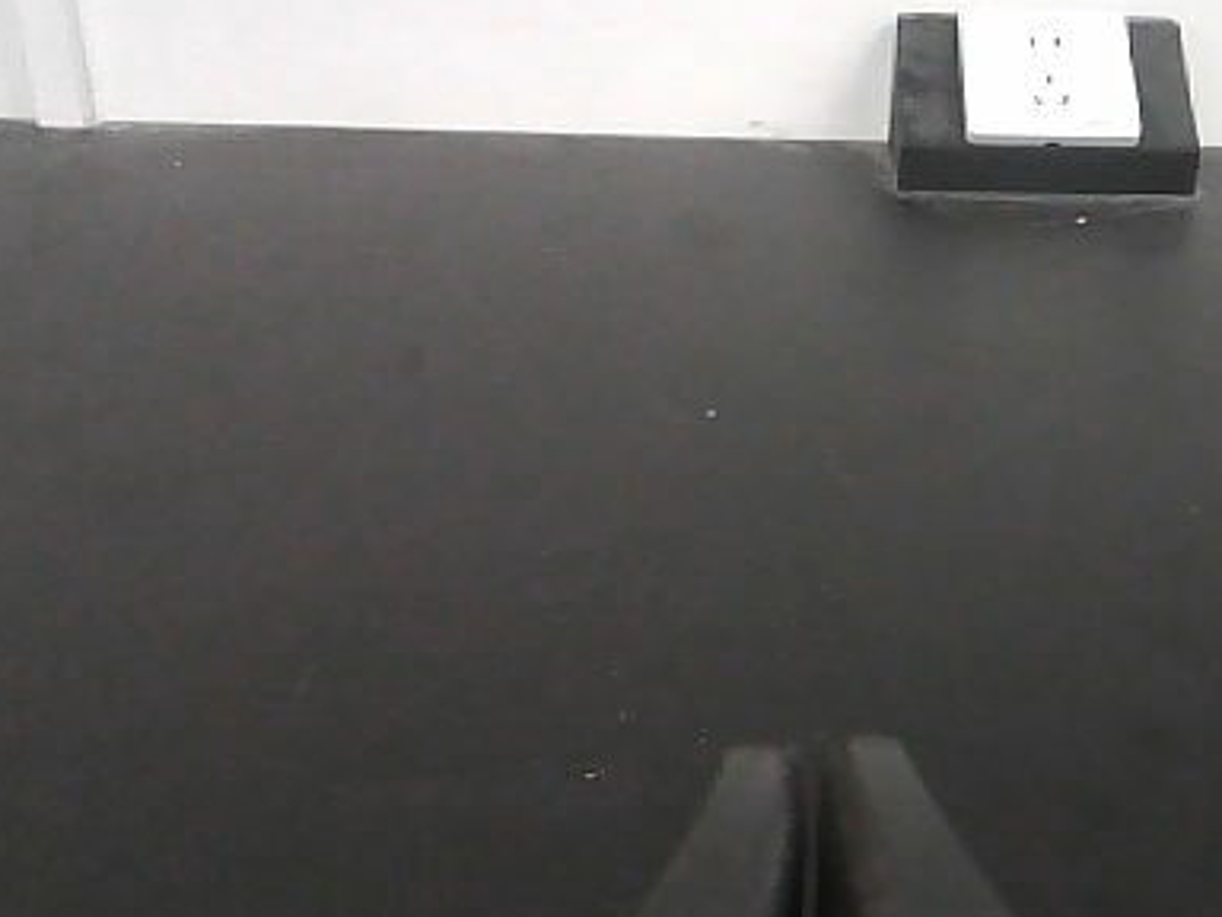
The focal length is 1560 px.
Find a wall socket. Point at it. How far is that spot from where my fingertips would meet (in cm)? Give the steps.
Where the fingertips would meet: pixel (814, 844), depth ≈ 12.0 cm
Wall socket: pixel (1048, 78), depth ≈ 78.1 cm
Forward = object depth - fingertip depth = 78.1 - 12.0 = 66.1 cm
Right of the fingertips ≈ 11.8 cm
Down from the fingertips ≈ -21.8 cm
Distance = sqrt(forward^2 + right^2 + down^2) = sqrt(66.1^2 + 11.8^2 + (-21.8)^2) = 70.6 cm
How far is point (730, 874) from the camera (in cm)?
9.3
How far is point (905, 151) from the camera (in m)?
0.760
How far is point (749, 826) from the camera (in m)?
0.100
